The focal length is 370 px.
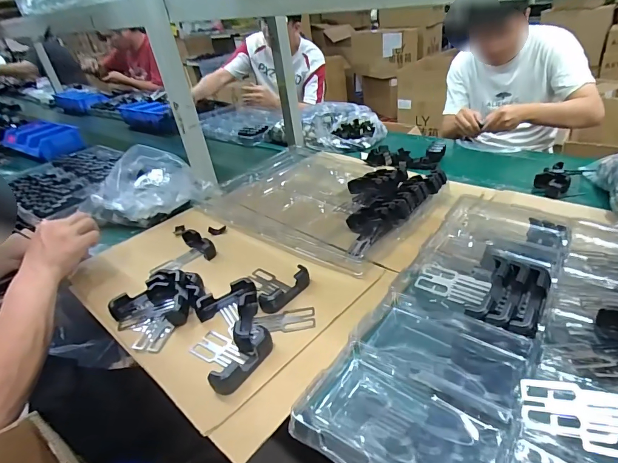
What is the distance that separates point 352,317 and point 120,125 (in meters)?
1.613

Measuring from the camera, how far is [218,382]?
47.8 centimetres

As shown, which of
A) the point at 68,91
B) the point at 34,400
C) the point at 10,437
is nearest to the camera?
the point at 10,437

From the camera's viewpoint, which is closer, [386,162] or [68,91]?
[386,162]

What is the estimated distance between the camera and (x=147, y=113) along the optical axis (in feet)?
5.112

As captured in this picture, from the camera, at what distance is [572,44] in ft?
3.518

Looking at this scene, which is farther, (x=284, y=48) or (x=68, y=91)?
(x=68, y=91)

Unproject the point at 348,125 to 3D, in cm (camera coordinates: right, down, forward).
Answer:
(14.0, -36.7, 126.3)

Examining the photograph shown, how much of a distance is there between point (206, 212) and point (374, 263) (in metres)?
0.426

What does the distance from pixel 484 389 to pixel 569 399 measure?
0.257 feet

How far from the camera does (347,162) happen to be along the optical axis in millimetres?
1015

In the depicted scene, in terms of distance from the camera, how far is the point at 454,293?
0.483 meters

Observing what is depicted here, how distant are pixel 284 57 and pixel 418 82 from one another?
1.581 m

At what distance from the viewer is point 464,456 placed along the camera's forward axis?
0.333m

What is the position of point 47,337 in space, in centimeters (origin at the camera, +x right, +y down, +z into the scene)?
(-37.9, 15.6, 58.2)

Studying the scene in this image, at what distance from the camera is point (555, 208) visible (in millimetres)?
728

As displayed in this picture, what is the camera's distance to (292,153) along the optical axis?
1.148m

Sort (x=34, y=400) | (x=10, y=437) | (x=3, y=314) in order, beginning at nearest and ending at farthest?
1. (x=10, y=437)
2. (x=3, y=314)
3. (x=34, y=400)

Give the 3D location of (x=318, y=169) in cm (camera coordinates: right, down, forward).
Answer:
(3.1, -17.3, 103.0)

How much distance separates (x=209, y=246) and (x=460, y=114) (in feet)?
2.823

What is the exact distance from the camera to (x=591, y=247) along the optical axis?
0.595m

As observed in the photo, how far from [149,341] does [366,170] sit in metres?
0.664
